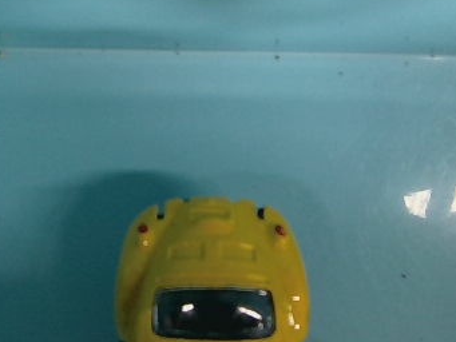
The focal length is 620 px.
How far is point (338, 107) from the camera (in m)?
0.187
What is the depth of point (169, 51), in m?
0.186
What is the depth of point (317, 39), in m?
0.167
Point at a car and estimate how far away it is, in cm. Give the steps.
Position in the image: (213, 291)
Edge pixels: (116, 316), (308, 326)
Apparent size = √((308 − 116)² + (326 − 316)²) = 192 px
True size ≈ 4.3 cm
Depth = focal length × true size / apparent size = 620 × 4.3 / 192 = 13.9 cm
